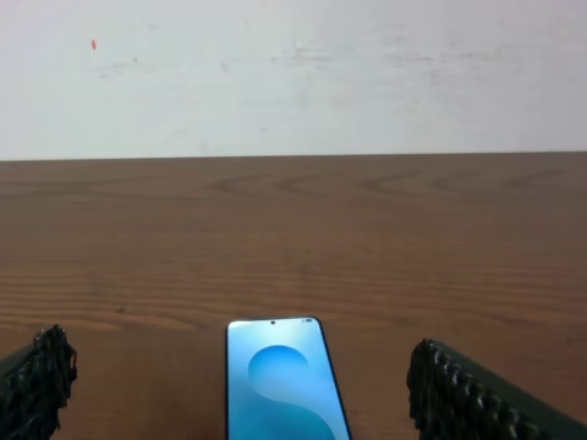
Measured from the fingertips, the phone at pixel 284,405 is 18.2 centimeters away.
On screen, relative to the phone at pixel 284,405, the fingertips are higher.
